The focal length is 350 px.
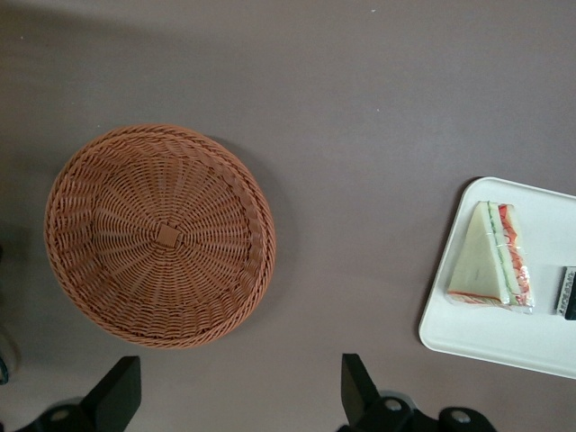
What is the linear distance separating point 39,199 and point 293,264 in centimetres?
36.6

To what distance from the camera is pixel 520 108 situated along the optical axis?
18.01 inches

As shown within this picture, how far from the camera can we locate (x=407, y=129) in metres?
0.463

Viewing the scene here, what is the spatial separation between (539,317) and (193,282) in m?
0.510

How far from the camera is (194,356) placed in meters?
0.530

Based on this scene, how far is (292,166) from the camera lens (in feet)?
1.550

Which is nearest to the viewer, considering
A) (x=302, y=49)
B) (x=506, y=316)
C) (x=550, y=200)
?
(x=302, y=49)

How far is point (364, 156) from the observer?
1.543 ft

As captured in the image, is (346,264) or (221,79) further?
(346,264)

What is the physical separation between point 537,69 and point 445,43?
0.126 metres

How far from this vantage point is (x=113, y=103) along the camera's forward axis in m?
0.456

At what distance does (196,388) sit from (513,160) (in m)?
0.569

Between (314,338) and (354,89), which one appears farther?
(314,338)

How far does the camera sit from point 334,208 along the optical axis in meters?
0.484

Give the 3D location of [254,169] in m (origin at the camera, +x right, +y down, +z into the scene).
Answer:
(-0.049, -0.069, 0.473)

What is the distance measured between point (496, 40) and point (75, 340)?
722mm

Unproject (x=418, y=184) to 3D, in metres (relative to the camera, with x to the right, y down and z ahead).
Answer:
(0.176, -0.050, 0.478)

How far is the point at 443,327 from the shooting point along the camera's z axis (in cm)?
51.7

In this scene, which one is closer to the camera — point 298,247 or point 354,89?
point 354,89

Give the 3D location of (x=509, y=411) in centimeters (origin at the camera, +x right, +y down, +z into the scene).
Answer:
(34.7, 30.3, 54.9)

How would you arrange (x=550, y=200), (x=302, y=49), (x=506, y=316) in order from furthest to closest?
1. (x=506, y=316)
2. (x=550, y=200)
3. (x=302, y=49)

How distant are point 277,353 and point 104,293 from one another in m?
0.262

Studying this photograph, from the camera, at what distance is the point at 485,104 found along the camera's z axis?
45.7 cm
